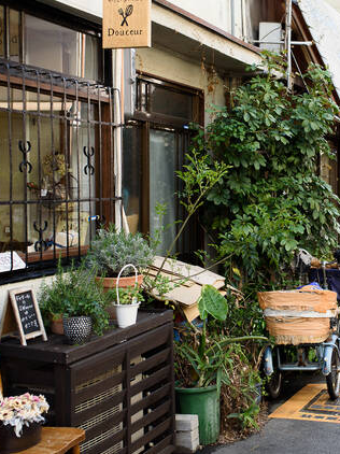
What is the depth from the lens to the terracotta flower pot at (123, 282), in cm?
500.0
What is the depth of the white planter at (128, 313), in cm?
461.7
